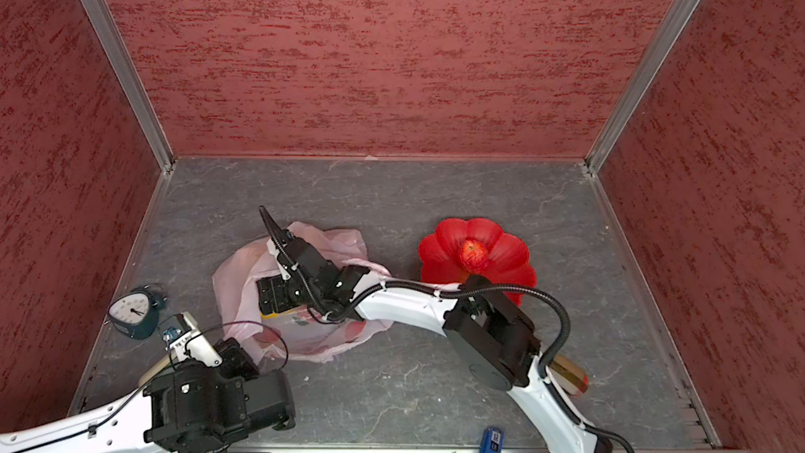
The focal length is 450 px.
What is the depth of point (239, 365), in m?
0.64
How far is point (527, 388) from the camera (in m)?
0.58
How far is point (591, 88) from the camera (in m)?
1.10
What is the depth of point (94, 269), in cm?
95.1
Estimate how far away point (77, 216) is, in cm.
88.6
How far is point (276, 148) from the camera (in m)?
1.26
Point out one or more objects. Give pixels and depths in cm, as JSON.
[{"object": "green alarm clock", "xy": [134, 313], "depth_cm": 90.3}]
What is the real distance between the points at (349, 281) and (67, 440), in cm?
39.7
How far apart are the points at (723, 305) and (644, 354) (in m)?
0.17
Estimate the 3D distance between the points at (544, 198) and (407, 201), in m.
0.36
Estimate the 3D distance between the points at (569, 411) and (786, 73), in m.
0.64
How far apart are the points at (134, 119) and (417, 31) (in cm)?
72.2
